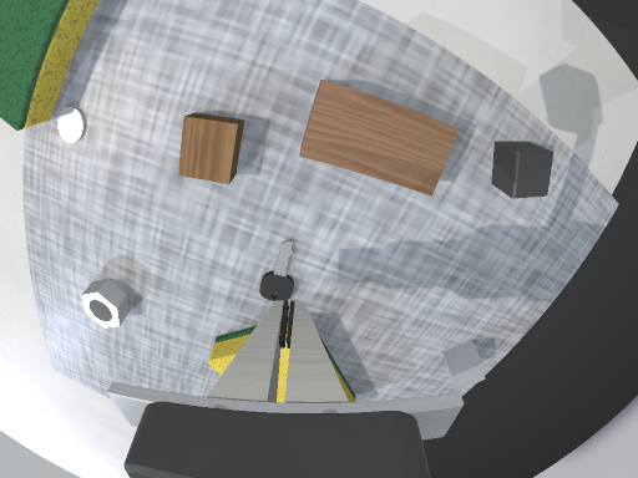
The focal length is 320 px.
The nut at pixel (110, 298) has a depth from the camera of 185 mm.
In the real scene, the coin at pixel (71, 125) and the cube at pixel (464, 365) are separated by 316 mm, point to point.
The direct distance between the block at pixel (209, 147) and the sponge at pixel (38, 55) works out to 111 mm.
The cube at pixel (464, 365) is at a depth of 213 mm.
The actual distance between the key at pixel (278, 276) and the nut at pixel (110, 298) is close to 123 mm.
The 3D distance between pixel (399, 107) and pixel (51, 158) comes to 210 mm.
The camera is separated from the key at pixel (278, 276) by 190 mm.
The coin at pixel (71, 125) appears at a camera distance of 139 mm.
